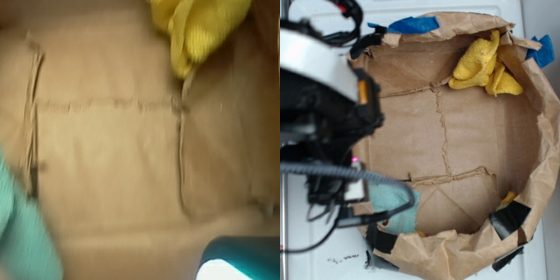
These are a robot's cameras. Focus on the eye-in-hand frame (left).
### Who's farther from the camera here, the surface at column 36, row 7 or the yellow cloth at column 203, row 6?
surface at column 36, row 7

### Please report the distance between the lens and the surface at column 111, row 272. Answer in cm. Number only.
20.4

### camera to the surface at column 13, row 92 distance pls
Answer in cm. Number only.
21.9

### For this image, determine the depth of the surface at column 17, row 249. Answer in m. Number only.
0.157

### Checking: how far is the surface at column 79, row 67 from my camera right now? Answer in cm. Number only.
23.7

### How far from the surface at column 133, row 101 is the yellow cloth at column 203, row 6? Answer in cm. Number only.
7.9

